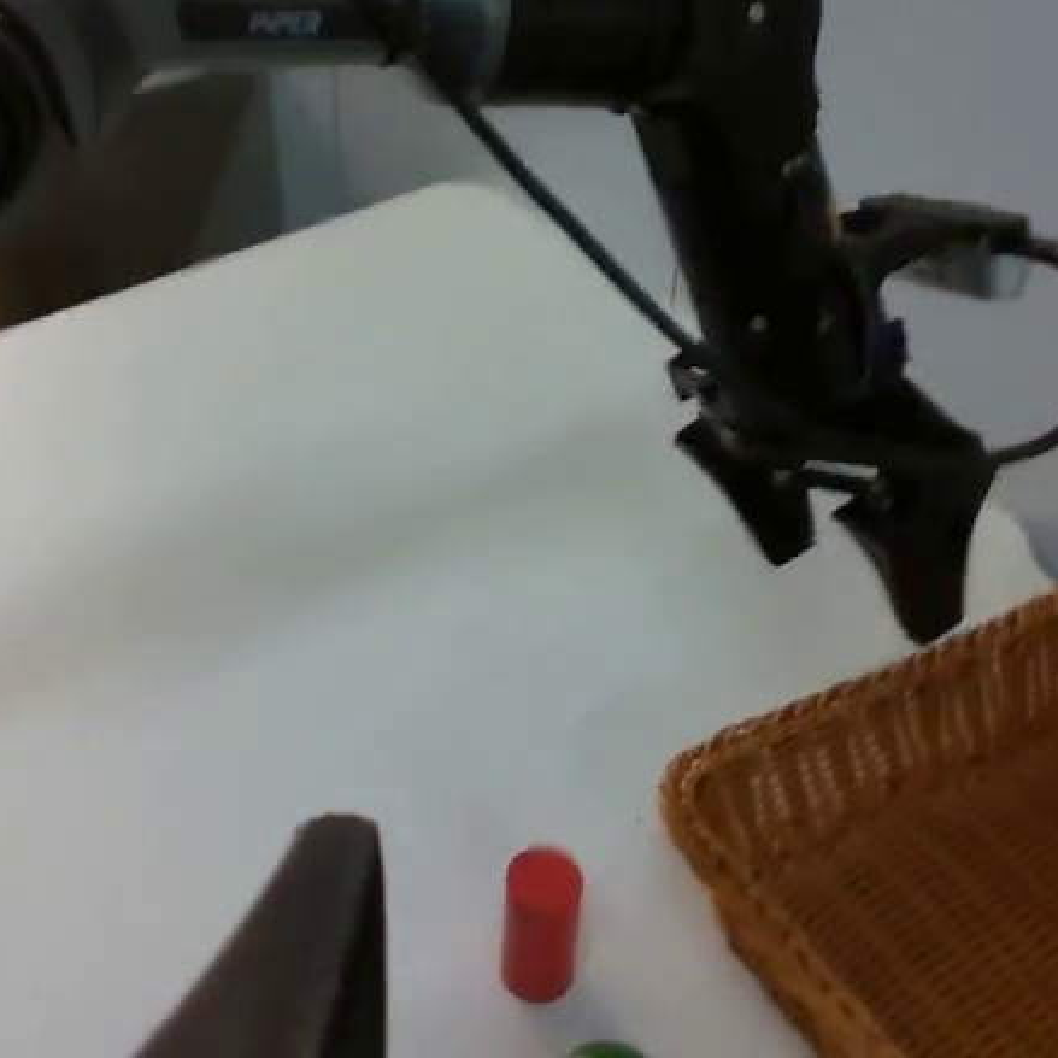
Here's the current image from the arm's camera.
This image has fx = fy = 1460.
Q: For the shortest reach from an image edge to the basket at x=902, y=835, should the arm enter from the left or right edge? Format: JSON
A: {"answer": "right"}
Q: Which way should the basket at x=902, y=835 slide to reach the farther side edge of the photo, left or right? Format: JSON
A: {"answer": "left"}
